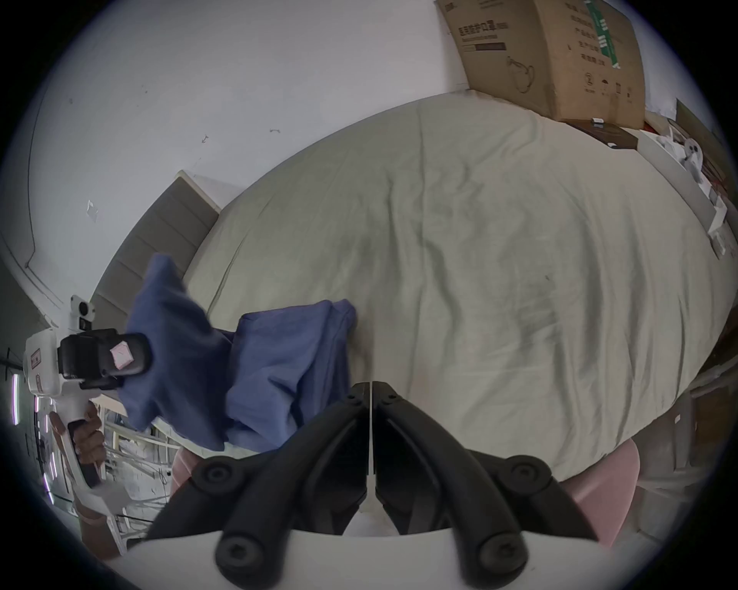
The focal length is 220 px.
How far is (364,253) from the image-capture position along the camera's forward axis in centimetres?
28.9

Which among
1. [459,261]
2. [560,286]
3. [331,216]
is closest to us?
[560,286]

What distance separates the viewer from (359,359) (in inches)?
8.43

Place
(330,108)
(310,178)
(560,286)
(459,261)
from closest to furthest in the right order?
1. (560,286)
2. (459,261)
3. (310,178)
4. (330,108)

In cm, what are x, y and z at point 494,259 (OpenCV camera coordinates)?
(13.3, -3.9, 20.6)

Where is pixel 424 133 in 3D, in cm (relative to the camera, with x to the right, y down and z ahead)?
(13.9, -40.2, 43.4)

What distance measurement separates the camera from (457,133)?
0.38 m

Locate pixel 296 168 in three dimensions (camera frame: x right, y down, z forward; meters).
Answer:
(-0.271, -0.472, 0.699)

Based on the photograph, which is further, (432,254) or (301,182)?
(301,182)

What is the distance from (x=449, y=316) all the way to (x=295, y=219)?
15.26 inches

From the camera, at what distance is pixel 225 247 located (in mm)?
596

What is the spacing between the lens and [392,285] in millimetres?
242

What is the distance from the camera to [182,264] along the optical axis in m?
0.78

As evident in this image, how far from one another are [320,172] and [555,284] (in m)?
0.60

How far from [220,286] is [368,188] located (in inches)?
16.29

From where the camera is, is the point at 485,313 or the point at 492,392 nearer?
the point at 492,392

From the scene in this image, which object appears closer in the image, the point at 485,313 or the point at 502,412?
the point at 502,412

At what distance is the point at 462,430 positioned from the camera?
14.4cm

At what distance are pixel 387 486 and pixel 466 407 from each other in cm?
10.7

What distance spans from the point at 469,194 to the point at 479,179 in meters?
0.05

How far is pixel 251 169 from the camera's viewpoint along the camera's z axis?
3.053 ft

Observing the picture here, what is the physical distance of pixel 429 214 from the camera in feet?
0.91

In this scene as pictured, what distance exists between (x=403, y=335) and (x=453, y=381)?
0.213ft
